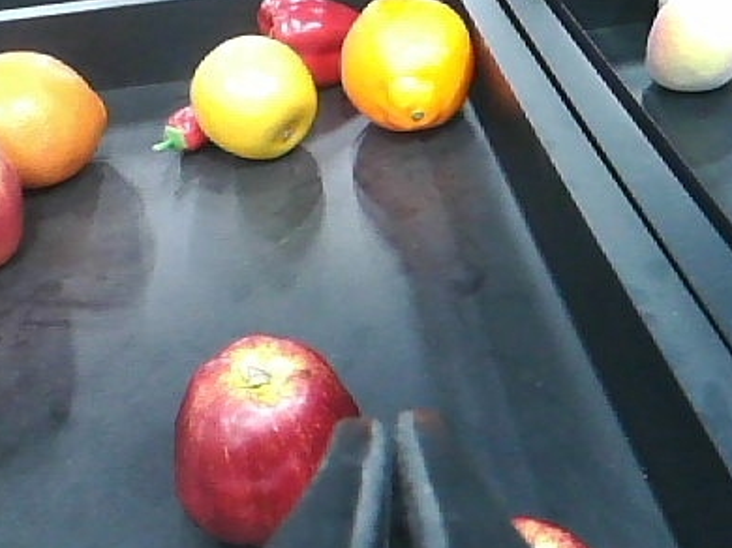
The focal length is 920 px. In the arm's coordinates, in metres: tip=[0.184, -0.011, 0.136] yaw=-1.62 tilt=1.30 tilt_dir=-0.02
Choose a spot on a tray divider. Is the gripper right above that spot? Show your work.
Tray divider: at (663, 325)
Spot straight below the gripper: below the image
Error right in the image ≈ 0.101 m
Error up in the image ≈ 0.198 m
Image right, in the arm's axes = (cos(yaw), sin(yaw)) = (cos(-1.62), sin(-1.62)) = (-0.049, -0.999)
Image up, in the arm's axes = (-sin(yaw), cos(yaw)) = (0.999, -0.049)
Move = error right × image right + error up × image up = 0.101 × (-0.049, -0.999) + 0.198 × (0.999, -0.049) = (0.193, -0.111) m
New position = tip + move = (0.184, -0.011) + (0.193, -0.111) = (0.377, -0.122) m
Length of the move = √(0.193² + (-0.111)²) = 0.223 m
Lined up (within 0.02 m)? 0.223 ≥ 0.02, so no
